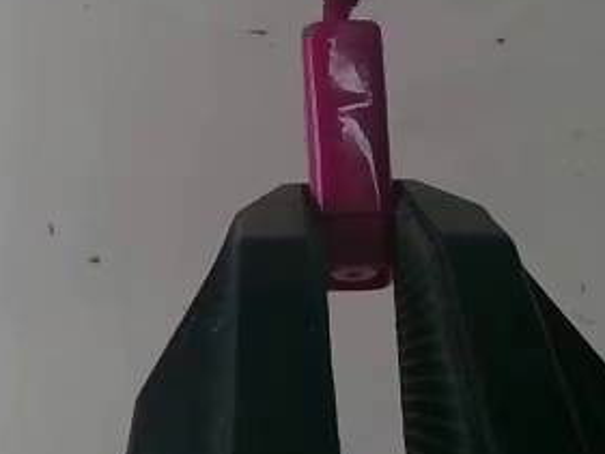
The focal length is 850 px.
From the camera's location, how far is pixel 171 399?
0.224 feet

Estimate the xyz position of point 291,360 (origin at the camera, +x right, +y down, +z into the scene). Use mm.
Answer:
(-1, 10, 67)

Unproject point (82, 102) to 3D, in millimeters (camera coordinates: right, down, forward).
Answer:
(-62, -35, 238)

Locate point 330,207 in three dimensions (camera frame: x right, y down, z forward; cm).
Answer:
(0.3, -0.2, 9.9)

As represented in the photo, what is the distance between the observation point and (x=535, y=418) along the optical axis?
0.06 meters

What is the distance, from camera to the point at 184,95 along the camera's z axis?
0.741ft

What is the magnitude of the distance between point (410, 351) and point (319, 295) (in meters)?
0.02

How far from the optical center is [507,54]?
20.2 centimetres

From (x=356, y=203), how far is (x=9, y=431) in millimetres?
121

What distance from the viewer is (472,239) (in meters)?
0.08

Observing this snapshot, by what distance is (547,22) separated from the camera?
0.20 m

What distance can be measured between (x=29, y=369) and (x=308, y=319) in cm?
13.9

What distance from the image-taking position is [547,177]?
7.14 inches

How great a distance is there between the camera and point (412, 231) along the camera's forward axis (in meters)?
0.09

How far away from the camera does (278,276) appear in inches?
2.94
